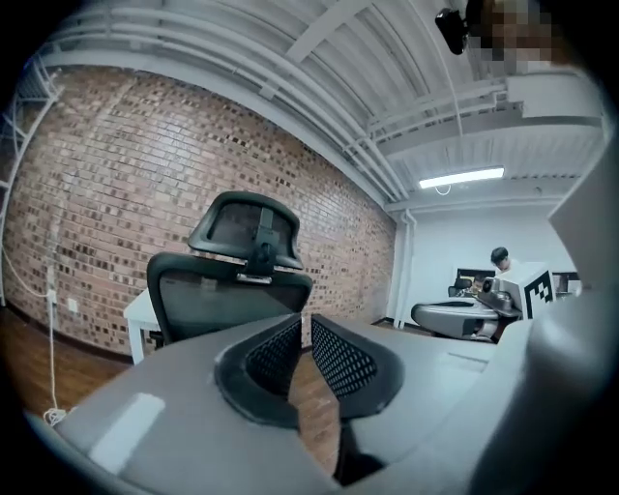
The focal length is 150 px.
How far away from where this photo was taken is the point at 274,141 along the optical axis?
4.079 ft

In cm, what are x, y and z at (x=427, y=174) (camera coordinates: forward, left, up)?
(209.9, -219.4, 133.9)

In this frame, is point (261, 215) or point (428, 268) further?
point (428, 268)

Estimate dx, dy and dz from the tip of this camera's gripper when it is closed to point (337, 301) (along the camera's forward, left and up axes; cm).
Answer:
(174.9, -35.9, -67.8)

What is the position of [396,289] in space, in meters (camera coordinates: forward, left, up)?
(2.989, -1.984, -0.991)

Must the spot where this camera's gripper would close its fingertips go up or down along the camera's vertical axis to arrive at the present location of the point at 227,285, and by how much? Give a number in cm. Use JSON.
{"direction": "down", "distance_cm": 4.7}

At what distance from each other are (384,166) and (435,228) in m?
1.890

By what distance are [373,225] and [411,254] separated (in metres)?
1.133

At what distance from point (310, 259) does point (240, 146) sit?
1.291m

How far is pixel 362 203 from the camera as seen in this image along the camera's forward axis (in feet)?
7.317

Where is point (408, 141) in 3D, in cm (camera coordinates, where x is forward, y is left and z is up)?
(150.2, -134.9, 143.3)

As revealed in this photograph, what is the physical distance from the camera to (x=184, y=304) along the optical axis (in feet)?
0.936

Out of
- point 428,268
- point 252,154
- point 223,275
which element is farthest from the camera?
point 428,268

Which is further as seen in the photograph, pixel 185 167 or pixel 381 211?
pixel 381 211

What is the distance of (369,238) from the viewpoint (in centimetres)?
239.1

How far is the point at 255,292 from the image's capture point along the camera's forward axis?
0.386 metres

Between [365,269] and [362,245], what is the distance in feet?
1.365

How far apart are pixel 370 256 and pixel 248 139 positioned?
94.31 inches

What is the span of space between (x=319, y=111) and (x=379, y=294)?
3.121 metres

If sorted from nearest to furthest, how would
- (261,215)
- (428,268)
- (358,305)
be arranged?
(261,215)
(358,305)
(428,268)

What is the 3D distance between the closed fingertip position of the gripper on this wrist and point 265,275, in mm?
273

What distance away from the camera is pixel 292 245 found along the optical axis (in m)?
0.487

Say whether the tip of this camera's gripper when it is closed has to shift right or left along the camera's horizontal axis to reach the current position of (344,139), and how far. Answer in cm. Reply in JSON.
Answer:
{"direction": "right", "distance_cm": 41.8}

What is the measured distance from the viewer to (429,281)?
242.6 centimetres

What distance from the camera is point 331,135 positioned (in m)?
1.446

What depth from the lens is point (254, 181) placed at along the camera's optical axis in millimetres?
1154

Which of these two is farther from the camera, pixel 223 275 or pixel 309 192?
pixel 309 192
